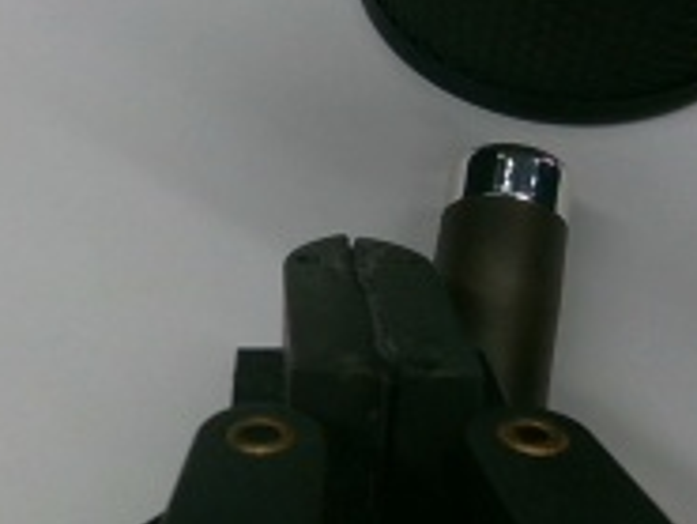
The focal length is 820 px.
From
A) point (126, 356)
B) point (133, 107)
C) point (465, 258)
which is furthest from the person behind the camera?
point (133, 107)

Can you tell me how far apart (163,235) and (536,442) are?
0.09 metres

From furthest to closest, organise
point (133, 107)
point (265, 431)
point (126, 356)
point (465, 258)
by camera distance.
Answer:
point (133, 107) > point (126, 356) > point (465, 258) > point (265, 431)

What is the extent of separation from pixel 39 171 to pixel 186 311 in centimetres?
4.2

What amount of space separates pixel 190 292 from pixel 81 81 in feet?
0.17

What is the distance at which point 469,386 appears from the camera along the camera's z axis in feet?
0.22

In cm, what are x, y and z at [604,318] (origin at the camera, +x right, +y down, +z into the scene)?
(4.0, 0.9, 13.3)

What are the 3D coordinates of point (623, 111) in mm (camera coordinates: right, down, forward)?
(47, -26, 146)

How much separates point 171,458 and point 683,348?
8.1 centimetres

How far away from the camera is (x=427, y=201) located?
0.471 feet

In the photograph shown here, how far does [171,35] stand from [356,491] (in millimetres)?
118

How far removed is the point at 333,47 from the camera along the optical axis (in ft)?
0.52

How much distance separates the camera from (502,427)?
2.62 inches

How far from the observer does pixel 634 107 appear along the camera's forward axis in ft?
0.48

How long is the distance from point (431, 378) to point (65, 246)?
0.311 feet

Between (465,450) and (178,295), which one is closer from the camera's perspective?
(465,450)

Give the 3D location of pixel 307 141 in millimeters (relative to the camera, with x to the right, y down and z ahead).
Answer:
(-8, -22, 150)

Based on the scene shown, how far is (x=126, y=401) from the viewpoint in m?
0.13

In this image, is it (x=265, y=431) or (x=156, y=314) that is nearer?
(x=265, y=431)

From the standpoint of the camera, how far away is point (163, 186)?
0.480 feet

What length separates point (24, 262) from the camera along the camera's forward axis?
14.1 cm

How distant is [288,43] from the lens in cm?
15.9

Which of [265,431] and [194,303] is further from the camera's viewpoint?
[194,303]
